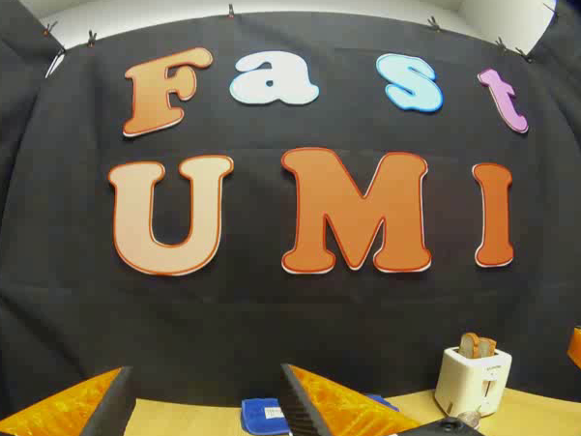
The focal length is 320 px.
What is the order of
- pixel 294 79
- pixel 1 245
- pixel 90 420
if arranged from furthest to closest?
1. pixel 294 79
2. pixel 1 245
3. pixel 90 420

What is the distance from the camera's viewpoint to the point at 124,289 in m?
0.632

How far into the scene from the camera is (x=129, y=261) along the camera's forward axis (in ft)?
2.109

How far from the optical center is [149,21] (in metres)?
0.895

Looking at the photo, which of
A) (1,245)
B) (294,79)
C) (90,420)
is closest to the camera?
(90,420)

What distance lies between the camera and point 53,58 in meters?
0.765

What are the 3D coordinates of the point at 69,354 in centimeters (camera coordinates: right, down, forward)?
(-53.7, 39.7, 56.0)

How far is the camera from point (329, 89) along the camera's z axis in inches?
31.41

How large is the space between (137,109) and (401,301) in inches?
34.37

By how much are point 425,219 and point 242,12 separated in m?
0.996

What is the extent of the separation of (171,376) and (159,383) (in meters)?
0.040

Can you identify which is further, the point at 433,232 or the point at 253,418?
the point at 433,232

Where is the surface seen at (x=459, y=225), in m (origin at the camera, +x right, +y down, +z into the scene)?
(0.420, 0.012, 0.677)

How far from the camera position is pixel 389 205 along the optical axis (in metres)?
0.705

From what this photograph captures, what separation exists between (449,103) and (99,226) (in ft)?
3.462

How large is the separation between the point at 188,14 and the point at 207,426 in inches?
57.66

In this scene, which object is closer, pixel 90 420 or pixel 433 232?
pixel 90 420

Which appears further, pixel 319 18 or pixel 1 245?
pixel 319 18

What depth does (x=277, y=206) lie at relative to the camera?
2.299 ft

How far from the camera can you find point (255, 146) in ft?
2.402

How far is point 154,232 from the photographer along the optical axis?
0.668 meters

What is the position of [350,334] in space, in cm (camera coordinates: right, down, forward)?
(15.1, 29.4, 65.7)

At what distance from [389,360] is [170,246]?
0.604 meters
